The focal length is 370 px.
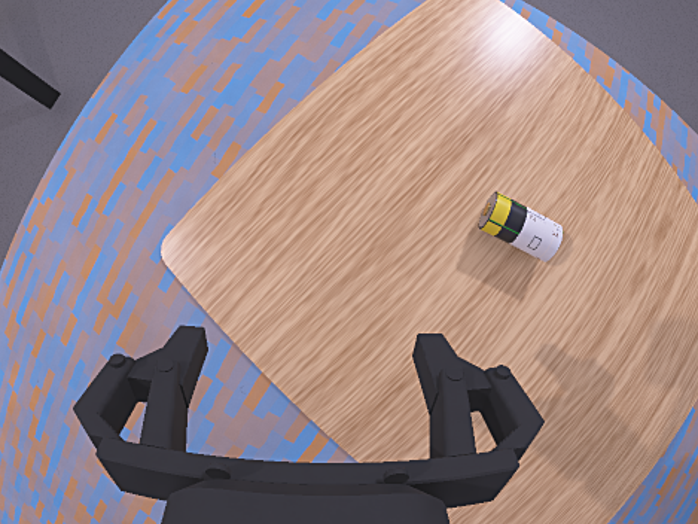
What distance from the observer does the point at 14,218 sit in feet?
3.43

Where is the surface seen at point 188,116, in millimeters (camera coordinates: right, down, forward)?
(-119, -108, 243)

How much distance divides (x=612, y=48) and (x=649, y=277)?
1.51 m

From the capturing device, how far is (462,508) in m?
0.21

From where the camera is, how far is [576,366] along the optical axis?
0.724 feet

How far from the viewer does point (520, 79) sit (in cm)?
24.2

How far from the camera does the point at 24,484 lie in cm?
21.3

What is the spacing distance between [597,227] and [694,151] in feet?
0.57

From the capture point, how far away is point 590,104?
0.24 metres

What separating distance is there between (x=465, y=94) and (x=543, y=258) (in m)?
0.13

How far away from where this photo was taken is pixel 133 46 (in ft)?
0.83

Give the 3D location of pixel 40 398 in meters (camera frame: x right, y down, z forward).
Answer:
(-0.258, 0.120, 0.222)

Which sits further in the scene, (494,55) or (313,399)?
(494,55)

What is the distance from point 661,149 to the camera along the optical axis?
0.24m

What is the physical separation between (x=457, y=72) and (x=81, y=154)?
309 millimetres
